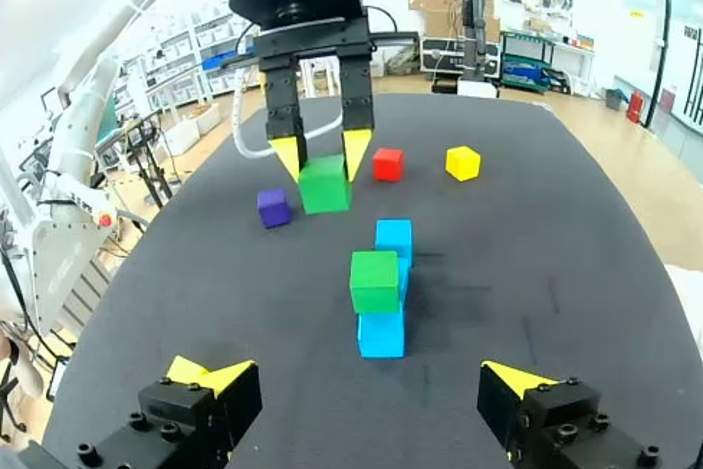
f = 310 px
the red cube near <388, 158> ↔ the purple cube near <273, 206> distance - 143 mm
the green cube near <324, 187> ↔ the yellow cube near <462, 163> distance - 209 mm
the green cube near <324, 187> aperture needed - 34 mm
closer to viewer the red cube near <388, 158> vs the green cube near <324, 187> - The green cube
